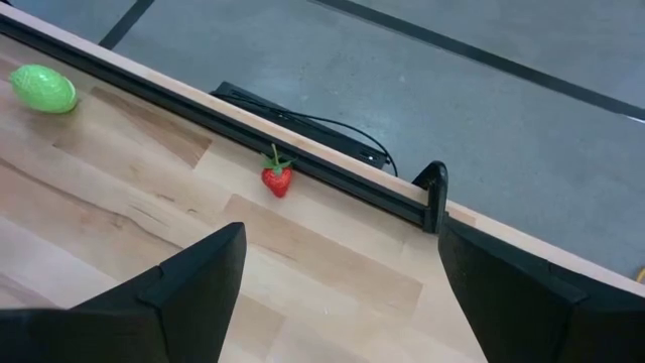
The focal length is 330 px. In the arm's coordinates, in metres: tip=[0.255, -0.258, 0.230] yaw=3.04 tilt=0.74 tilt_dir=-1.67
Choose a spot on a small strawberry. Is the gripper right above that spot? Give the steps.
Small strawberry: at (277, 178)
Spot straight below the gripper: (332, 287)
Offset right in the image ≈ -0.057 m
Offset up in the image ≈ 0.105 m
Image right, in the arm's axes = (cos(yaw), sin(yaw)) = (cos(3.04), sin(3.04)) = (-0.995, 0.101)
Image up, in the arm's axes = (-sin(yaw), cos(yaw)) = (-0.101, -0.995)
Move = offset right × image right + offset up × image up = -0.057 × (-0.995, 0.101) + 0.105 × (-0.101, -0.995) = (0.046, -0.110) m
Goal = tip + move = (0.255, -0.258) + (0.046, -0.110) = (0.301, -0.368) m
Distance to move = √(0.046² + (-0.110)²) = 0.119 m
Lined up (within 0.02 m)? 0.119 ≥ 0.02, so no
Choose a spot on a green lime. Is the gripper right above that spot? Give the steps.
Green lime: at (44, 88)
Spot straight below the gripper: (332, 287)
Offset right in the image ≈ -0.310 m
Offset up in the image ≈ 0.199 m
Image right, in the arm's axes = (cos(yaw), sin(yaw)) = (cos(3.04), sin(3.04)) = (-0.995, 0.101)
Image up, in the arm's axes = (-sin(yaw), cos(yaw)) = (-0.101, -0.995)
Move = offset right × image right + offset up × image up = -0.310 × (-0.995, 0.101) + 0.199 × (-0.101, -0.995) = (0.288, -0.229) m
Goal = tip + move = (0.255, -0.258) + (0.288, -0.229) = (0.543, -0.487) m
Distance to move = √(0.288² + (-0.229)²) = 0.368 m
Lined up (within 0.02 m)? 0.368 ≥ 0.02, so no
